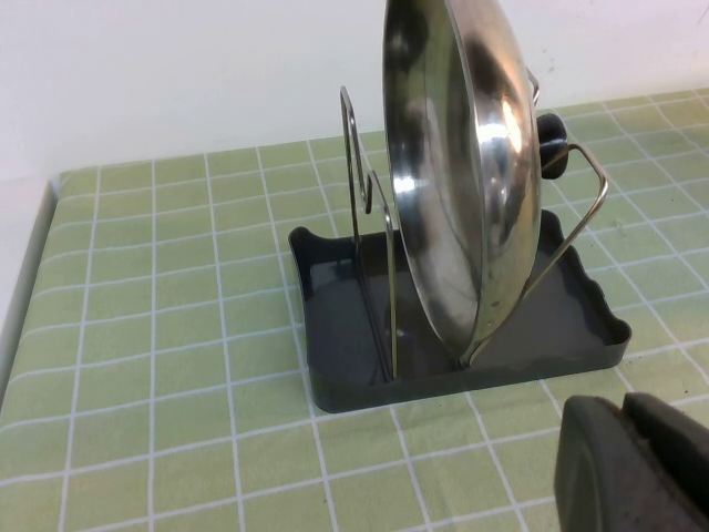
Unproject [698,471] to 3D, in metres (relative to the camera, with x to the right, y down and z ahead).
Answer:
(0.045, 0.025, 0.087)

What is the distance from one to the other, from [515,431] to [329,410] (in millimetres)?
112

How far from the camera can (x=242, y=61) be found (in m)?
0.588

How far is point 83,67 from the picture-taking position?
1.858 ft

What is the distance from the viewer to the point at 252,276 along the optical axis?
0.513 m

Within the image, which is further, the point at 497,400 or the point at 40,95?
the point at 40,95

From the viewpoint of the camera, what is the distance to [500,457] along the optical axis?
0.387 m

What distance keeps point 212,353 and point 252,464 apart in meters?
0.095

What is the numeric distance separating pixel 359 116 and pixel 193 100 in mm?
156

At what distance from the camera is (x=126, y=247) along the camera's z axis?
546 millimetres

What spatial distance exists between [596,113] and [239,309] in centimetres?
41.3

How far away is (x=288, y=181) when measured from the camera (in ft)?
1.990

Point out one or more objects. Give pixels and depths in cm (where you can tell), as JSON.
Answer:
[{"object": "rack", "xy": [356, 331], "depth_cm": 46.6}, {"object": "lid", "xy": [465, 187]}]

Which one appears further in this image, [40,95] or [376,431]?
[40,95]

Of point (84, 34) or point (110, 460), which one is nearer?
point (110, 460)

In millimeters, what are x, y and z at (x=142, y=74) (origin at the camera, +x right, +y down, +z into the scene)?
(-179, -173, 580)

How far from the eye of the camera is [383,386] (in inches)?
15.95

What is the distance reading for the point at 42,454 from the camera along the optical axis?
40.4 centimetres
